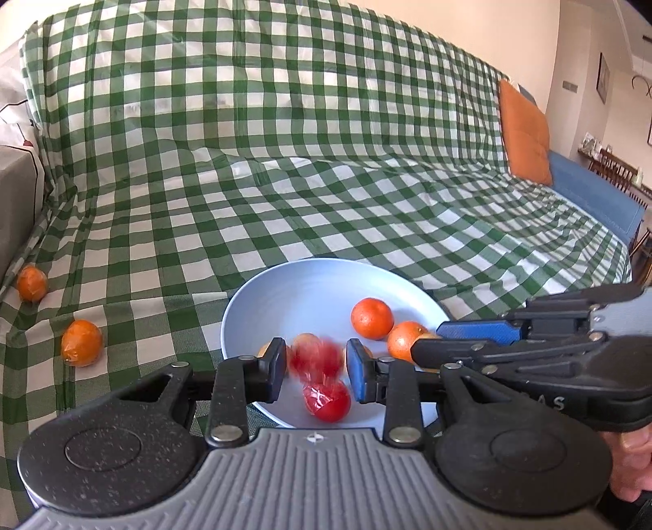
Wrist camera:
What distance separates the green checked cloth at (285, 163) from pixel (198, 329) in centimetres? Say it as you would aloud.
thirty-eight centimetres

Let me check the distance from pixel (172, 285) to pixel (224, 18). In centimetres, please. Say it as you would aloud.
fifty-two centimetres

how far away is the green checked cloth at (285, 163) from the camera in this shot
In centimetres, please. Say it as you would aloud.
fifty-three centimetres

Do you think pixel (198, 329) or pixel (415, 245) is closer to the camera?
pixel (198, 329)

